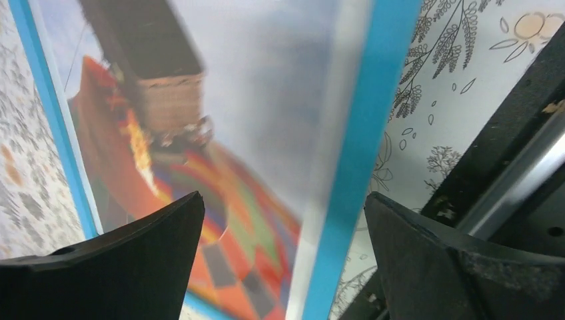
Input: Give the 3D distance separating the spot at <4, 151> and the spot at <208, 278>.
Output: around 37.2 centimeters
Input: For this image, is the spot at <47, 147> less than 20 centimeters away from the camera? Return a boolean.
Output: false
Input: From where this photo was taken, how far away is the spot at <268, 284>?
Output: around 28.3 centimeters
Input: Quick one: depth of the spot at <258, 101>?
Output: around 20.4 centimeters
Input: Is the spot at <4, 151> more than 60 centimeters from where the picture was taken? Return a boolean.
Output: false
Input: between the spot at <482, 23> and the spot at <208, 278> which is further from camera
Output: the spot at <208, 278>
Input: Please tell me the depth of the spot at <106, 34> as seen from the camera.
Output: around 23.8 centimeters
